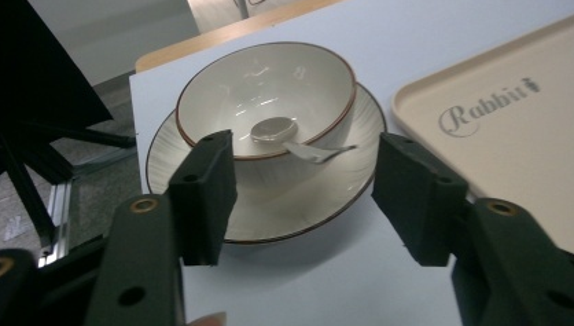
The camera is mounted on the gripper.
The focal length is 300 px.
Is it the plate at (265, 224) or the tray at (517, 135) that's closer to the camera? Reply in plain English.
Answer: Measured from the camera, the closer of the plate at (265, 224) and the tray at (517, 135) is the plate.
Check whether the distance from the camera to the surface at (18, 193) exceeds 20 inches.
Answer: Yes.
Depth to the surface at (268, 246), please. No need to be exact. Reply in plain English.
Answer: From the lens, the surface at (268, 246) is about 8 inches away.
Pick the nearer of the surface at (132, 304) and the surface at (471, 101). Reply in plain English.
Answer: Out of the surface at (132, 304) and the surface at (471, 101), closest to the camera is the surface at (132, 304).
Camera-to-surface at (425, 83) range? No need to be exact. Reply in plain English.
Answer: From the viewpoint of this photo, the surface at (425, 83) is 11 inches away.
Check whether the distance from the camera to the surface at (21, 208) is below 90 inches.
Answer: Yes.
Say the depth of the surface at (548, 171). No need to be exact. Reply in plain English.
Answer: The z-distance from the camera to the surface at (548, 171) is 8 inches.
From the surface at (268, 246), how far is the tray at (517, 135)? No need to be exact. Reply in plain English.
Answer: The vector from the surface at (268, 246) to the tray at (517, 135) has a length of 8 inches.
